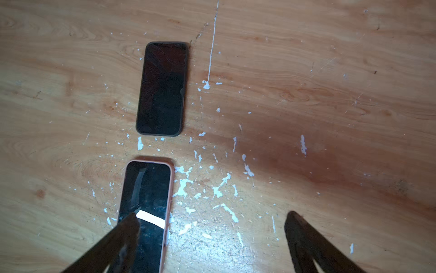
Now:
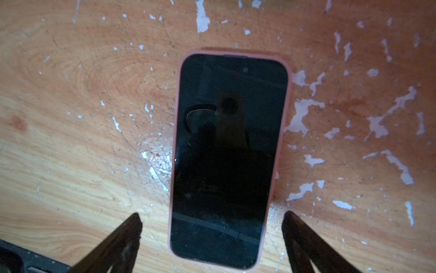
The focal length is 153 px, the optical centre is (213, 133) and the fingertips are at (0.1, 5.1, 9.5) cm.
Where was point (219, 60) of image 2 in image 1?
[143, 163]
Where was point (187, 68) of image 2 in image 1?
[129, 167]
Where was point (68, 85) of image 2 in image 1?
[73, 173]
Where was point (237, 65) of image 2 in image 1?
[150, 166]
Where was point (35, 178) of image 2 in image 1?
[39, 227]
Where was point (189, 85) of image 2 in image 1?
[129, 175]
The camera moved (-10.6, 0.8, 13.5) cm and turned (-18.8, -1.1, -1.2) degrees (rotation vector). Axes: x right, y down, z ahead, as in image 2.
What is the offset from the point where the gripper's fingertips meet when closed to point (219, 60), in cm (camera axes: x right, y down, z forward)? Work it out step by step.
In image 1: (143, 163)
Lens distortion: small
With the camera's turn undone = (143, 163) rotated by (18.8, 1.1, 1.2) degrees = (147, 111)
Shift in x = 147 - 219 = -72 px
Pixels from centre = 147 - 213 = -66 px
Depth = (focal length * move right - pixels from centre * move ahead) / shift = (153 * (-10.6) - (-66) * 13.5) / (-72) = (-1621.8 - (-891)) / (-72) = -730.8 / (-72) = 10.1 cm
Right of the camera ~ 0.4 cm
Down from the camera ~ -4.5 cm
Offset = (right, down, depth) - fingertips = (0.4, -4.5, 10.1) - (0.1, 5.1, 9.5) = (0.3, -9.6, 0.6) cm
Would the fingertips close on that exact spot? no
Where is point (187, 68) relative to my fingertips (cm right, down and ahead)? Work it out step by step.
In image 1: (129, 167)
Lens distortion: small
With the camera's turn undone = (129, 167) rotated by (18.8, 1.1, 1.2) degrees = (134, 114)
Shift in x = 134 - 187 = -53 px
Pixels from centre = 134 - 213 = -79 px
Depth = (focal length * move right - pixels from centre * move ahead) / shift = (153 * (-10.6) - (-79) * 13.5) / (-53) = (-1621.8 - (-1066.5)) / (-53) = -555.3 / (-53) = 10.5 cm
Right of the camera ~ -1.8 cm
Down from the camera ~ -4.1 cm
Offset = (right, down, depth) - fingertips = (-1.8, -4.1, 10.5) - (0.1, 5.1, 9.5) = (-1.9, -9.2, 1.0) cm
Would the fingertips close on that exact spot? no
